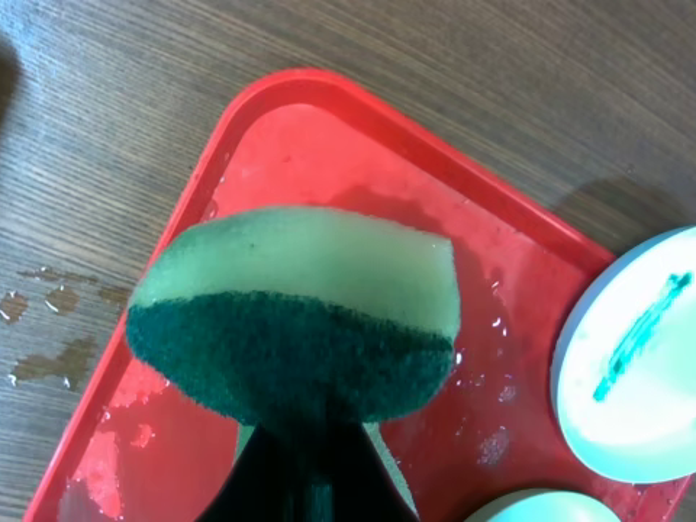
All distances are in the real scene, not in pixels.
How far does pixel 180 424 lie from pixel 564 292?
0.800 feet

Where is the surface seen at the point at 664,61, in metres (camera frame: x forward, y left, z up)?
(0.307, -0.197, 0.125)

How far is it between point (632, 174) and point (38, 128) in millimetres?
341

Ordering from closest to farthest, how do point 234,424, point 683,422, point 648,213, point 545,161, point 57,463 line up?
point 57,463
point 234,424
point 545,161
point 648,213
point 683,422

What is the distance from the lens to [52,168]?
0.670 ft

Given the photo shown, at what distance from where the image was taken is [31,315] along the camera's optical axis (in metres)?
0.21

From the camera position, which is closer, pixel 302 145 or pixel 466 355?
pixel 302 145

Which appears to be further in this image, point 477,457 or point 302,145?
point 477,457

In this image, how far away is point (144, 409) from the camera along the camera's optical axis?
234 millimetres

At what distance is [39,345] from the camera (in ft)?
0.70

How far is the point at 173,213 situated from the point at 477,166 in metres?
0.16

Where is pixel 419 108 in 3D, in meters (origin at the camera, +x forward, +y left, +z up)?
(0.258, -0.038, 0.083)

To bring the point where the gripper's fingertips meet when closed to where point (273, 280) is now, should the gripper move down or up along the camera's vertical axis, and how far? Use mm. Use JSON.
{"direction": "up", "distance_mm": 31}

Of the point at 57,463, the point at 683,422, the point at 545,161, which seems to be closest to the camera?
the point at 57,463

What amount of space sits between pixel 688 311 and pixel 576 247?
3.87 inches

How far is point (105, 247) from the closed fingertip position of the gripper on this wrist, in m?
0.17

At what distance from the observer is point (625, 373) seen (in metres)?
0.32

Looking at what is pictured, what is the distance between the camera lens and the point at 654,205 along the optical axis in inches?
12.79

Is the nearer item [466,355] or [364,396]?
[364,396]

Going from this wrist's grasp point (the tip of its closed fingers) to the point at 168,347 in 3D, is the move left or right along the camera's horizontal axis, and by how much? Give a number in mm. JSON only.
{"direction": "left", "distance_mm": 24}

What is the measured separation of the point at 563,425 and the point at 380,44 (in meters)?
0.26

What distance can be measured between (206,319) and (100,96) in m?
0.18

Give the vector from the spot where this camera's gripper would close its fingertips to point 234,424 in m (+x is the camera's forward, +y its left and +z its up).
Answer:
(0.156, 0.054, -0.054)

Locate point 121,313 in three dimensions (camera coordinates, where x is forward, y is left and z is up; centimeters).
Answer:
(22.5, 11.2, -2.6)

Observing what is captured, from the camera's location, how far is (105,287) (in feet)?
0.72

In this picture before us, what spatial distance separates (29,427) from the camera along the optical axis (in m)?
0.22

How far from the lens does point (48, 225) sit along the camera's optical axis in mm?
207
